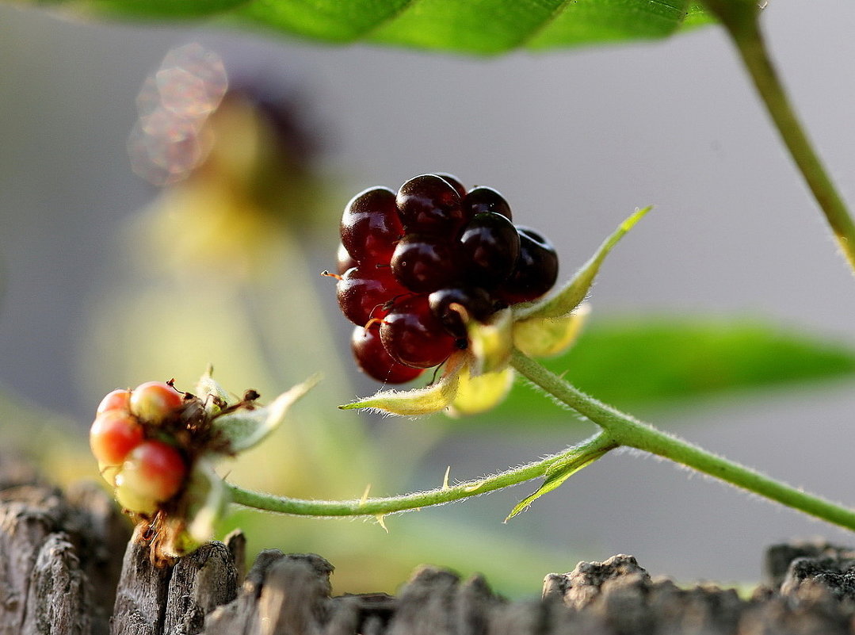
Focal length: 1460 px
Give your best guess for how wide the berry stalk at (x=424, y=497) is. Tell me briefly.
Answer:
In reality, the berry stalk at (x=424, y=497) is 0.1 cm wide.
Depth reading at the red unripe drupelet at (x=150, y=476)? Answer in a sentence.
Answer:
From where the picture was taken, the red unripe drupelet at (x=150, y=476) is about 10.2 cm away.
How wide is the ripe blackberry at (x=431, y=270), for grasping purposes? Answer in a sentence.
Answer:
A gripper closing on the ripe blackberry at (x=431, y=270) needs an opening of about 1.4 cm.
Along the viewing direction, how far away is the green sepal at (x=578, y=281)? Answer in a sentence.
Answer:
Relative to the camera, the green sepal at (x=578, y=281) sits at a depth of 10.7 cm.
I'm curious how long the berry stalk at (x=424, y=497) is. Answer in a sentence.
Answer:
The maximum extent of the berry stalk at (x=424, y=497) is roughly 2.7 cm.
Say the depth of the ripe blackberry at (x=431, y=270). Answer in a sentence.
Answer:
As far as I can tell, the ripe blackberry at (x=431, y=270) is 10.6 cm from the camera.
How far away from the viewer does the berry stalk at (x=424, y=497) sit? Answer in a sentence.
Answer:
From where the picture was taken, the berry stalk at (x=424, y=497) is about 10.3 cm away.
